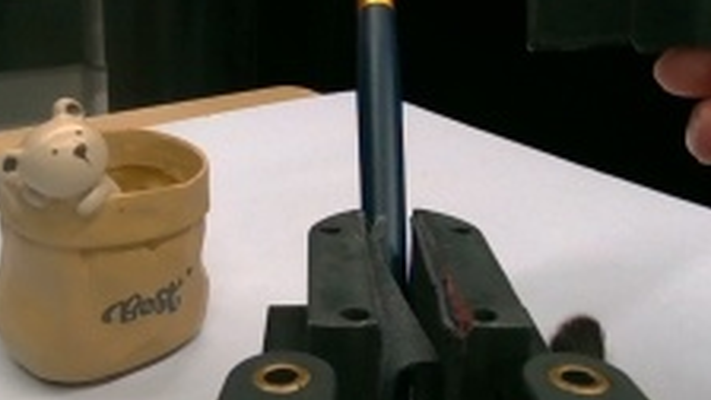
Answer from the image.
Q1. Ignore everything else; how wide is the tan bear cup, in cm? Format: JSON
A1. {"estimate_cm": 7.2}

Q2. Of the tan bear cup and the dark-handled brush, which sits deeper in the scene? Format: JSON
A2. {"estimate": "tan bear cup"}

